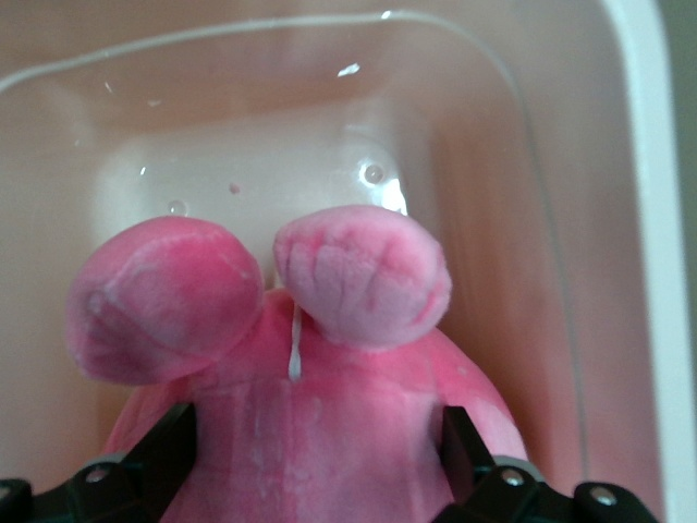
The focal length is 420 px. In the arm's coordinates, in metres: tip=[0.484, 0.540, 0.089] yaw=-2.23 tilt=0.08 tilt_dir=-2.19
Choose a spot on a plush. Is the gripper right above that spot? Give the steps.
Plush: at (320, 378)
Where the gripper would land: (323, 416)
Error right in the picture ≈ -0.002 m
Error up in the picture ≈ 0.020 m
Picture right, in the arm's axes = (cos(yaw), sin(yaw)) = (cos(-2.23), sin(-2.23)) = (-0.612, -0.790)
Picture up, in the arm's axes = (-sin(yaw), cos(yaw)) = (0.790, -0.612)
Move = error right × picture right + error up × picture up = -0.002 × (-0.612, -0.790) + 0.020 × (0.790, -0.612) = (0.017, -0.011) m
New position = tip + move = (0.484, 0.540) + (0.017, -0.011) = (0.501, 0.529) m
Length of the move = √(0.017² + (-0.011)²) = 0.02025 m
Lined up (within 0.02 m)? 0.02025 ≥ 0.02, so no
